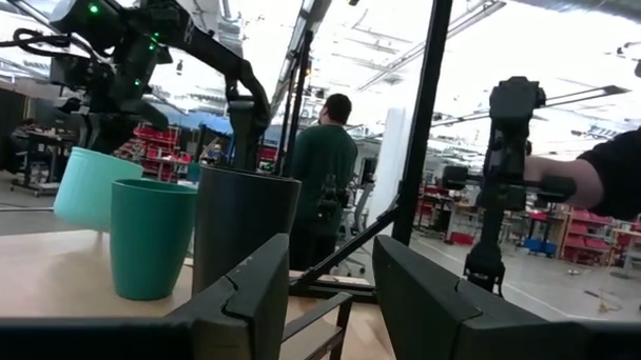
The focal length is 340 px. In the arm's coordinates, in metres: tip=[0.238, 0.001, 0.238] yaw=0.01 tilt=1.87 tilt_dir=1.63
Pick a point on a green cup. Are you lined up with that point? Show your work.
Green cup: pixel (152, 204)
Going straight down, the gripper lands: below the image
Offset right in the image ≈ -0.141 m
Offset up in the image ≈ 0.181 m
Image right, in the arm's axes = (cos(yaw), sin(yaw)) = (cos(0.01), sin(0.01)) = (1.000, 0.010)
Image up, in the arm's axes = (-sin(yaw), cos(yaw)) = (-0.010, 1.000)
Move = offset right × image right + offset up × image up = -0.141 × (1.000, 0.010) + 0.181 × (-0.010, 1.000) = (-0.143, 0.180) m
New position = tip + move = (0.238, 0.001) + (-0.143, 0.180) = (0.095, 0.181) m
Distance to move = √((-0.143)² + 0.180²) = 0.230 m
Lined up (within 0.02 m)? 0.230 ≥ 0.02, so no
